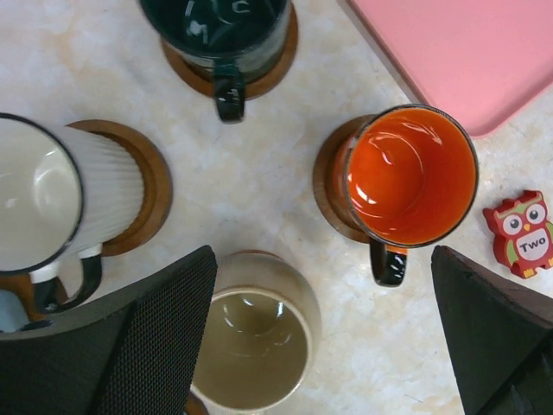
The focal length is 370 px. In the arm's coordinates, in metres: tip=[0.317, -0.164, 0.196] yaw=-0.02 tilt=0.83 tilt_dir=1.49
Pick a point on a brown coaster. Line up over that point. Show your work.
Brown coaster: at (193, 77)
Where the gripper would land: (310, 221)
Error right in the image ≈ -0.092 m
Error up in the image ≈ 0.116 m
Image right, in the arm's axes = (cos(yaw), sin(yaw)) = (cos(-0.02), sin(-0.02)) = (1.000, -0.020)
Image up, in the arm's axes = (-sin(yaw), cos(yaw)) = (0.020, 1.000)
Move = error right * image right + error up * image up = -0.092 * (1.000, -0.020) + 0.116 * (0.020, 1.000) = (-0.090, 0.118) m
Target = tip + move = (0.317, -0.164) + (-0.090, 0.118) = (0.227, -0.046) m
Distance to move = sqrt((-0.090)^2 + 0.118^2) = 0.148 m
Already lined up (within 0.02 m)? 0.148 >= 0.02, so no
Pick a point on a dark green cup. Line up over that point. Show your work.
Dark green cup: at (226, 34)
Where the gripper would land: (310, 221)
Error right in the image ≈ -0.067 m
Error up in the image ≈ 0.150 m
Image right, in the arm's axes = (cos(yaw), sin(yaw)) = (cos(-0.02), sin(-0.02)) = (1.000, -0.020)
Image up, in the arm's axes = (-sin(yaw), cos(yaw)) = (0.020, 1.000)
Move = error right * image right + error up * image up = -0.067 * (1.000, -0.020) + 0.150 * (0.020, 1.000) = (-0.064, 0.151) m
Target = tip + move = (0.317, -0.164) + (-0.064, 0.151) = (0.253, -0.013) m
Distance to move = sqrt((-0.064)^2 + 0.151^2) = 0.164 m
Already lined up (within 0.02 m)? 0.164 >= 0.02, so no
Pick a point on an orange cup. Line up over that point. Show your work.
Orange cup: at (404, 164)
Where the gripper would land: (310, 221)
Error right in the image ≈ 0.079 m
Error up in the image ≈ 0.049 m
Image right, in the arm's axes = (cos(yaw), sin(yaw)) = (cos(-0.02), sin(-0.02)) = (1.000, -0.020)
Image up, in the arm's axes = (-sin(yaw), cos(yaw)) = (0.020, 1.000)
Move = error right * image right + error up * image up = 0.079 * (1.000, -0.020) + 0.049 * (0.020, 1.000) = (0.080, 0.047) m
Target = tip + move = (0.317, -0.164) + (0.080, 0.047) = (0.397, -0.117) m
Distance to move = sqrt(0.080^2 + 0.047^2) = 0.093 m
Already lined up (within 0.02 m)? 0.093 >= 0.02, so no
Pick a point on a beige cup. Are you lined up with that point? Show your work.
Beige cup: at (264, 324)
Where the gripper would land: (310, 221)
Error right in the image ≈ -0.039 m
Error up in the image ≈ -0.089 m
Image right, in the arm's axes = (cos(yaw), sin(yaw)) = (cos(-0.02), sin(-0.02)) = (1.000, -0.020)
Image up, in the arm's axes = (-sin(yaw), cos(yaw)) = (0.020, 1.000)
Move = error right * image right + error up * image up = -0.039 * (1.000, -0.020) + (-0.089) * (0.020, 1.000) = (-0.041, -0.088) m
Target = tip + move = (0.317, -0.164) + (-0.041, -0.088) = (0.276, -0.252) m
Distance to move = sqrt((-0.041)^2 + (-0.088)^2) = 0.097 m
Lined up (within 0.02 m)? 0.097 >= 0.02, so no
